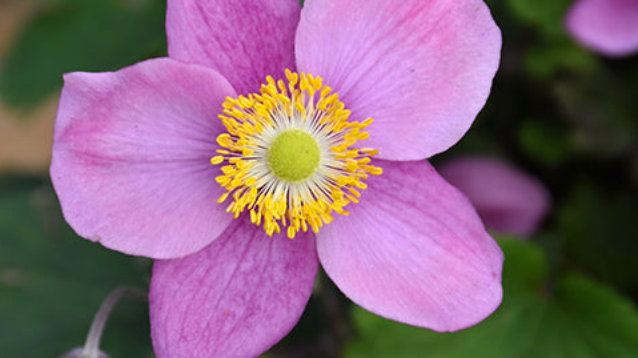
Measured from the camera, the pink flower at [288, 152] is 257 millimeters away.
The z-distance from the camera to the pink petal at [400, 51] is 242 millimeters.
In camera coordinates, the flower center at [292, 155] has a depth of 257 millimeters.
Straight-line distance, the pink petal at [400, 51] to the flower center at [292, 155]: 26 millimeters.
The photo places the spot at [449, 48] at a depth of 238 millimeters.
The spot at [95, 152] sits 238 millimeters from the camera.
